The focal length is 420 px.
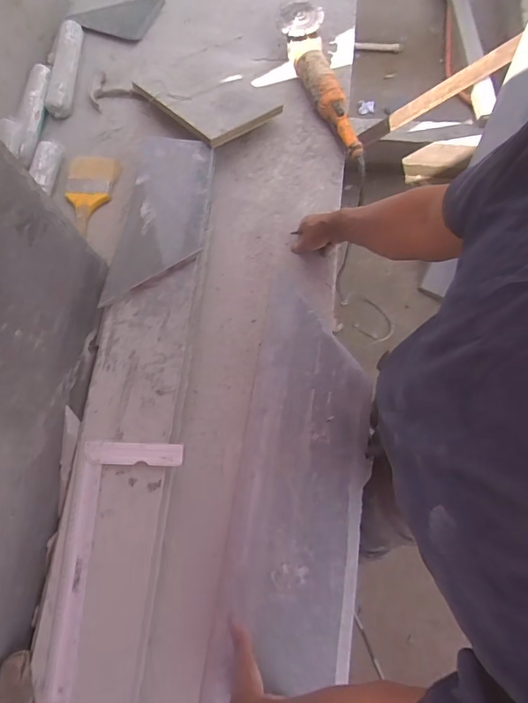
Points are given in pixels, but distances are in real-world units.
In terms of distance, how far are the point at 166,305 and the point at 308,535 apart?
0.474 meters

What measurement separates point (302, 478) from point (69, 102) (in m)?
1.001

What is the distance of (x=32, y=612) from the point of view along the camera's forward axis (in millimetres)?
662

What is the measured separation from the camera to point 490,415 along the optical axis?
10.19 inches

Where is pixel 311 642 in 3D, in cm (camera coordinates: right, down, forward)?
(7.5, 45.5, 65.4)

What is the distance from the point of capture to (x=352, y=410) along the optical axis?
743 millimetres

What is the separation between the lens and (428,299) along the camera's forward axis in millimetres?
1651

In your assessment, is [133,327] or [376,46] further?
[376,46]

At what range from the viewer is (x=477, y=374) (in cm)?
27.6

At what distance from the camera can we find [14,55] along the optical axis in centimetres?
90.9

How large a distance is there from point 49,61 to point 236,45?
1.554 feet

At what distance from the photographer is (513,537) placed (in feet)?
0.751

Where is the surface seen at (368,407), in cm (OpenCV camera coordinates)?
(18.5, 10.0, 74.1)

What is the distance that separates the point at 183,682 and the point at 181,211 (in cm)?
81.4

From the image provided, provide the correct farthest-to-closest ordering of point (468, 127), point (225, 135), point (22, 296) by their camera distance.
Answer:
point (468, 127) → point (225, 135) → point (22, 296)

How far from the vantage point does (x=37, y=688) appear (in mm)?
584

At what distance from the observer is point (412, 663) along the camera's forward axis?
1.306 m

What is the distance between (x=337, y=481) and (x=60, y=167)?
0.870 meters

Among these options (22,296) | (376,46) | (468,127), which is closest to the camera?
(22,296)

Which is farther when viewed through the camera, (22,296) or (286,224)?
(286,224)

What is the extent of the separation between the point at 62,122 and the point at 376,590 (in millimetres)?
1668

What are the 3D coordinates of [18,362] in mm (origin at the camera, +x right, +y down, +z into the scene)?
(-330, 15, 563)

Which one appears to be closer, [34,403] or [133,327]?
[34,403]
